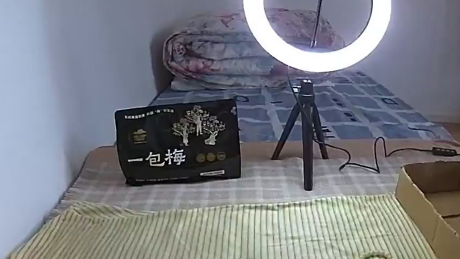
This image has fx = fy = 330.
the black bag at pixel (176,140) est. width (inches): 5.8
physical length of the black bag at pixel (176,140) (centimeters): 23.7
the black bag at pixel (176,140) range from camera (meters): 0.610
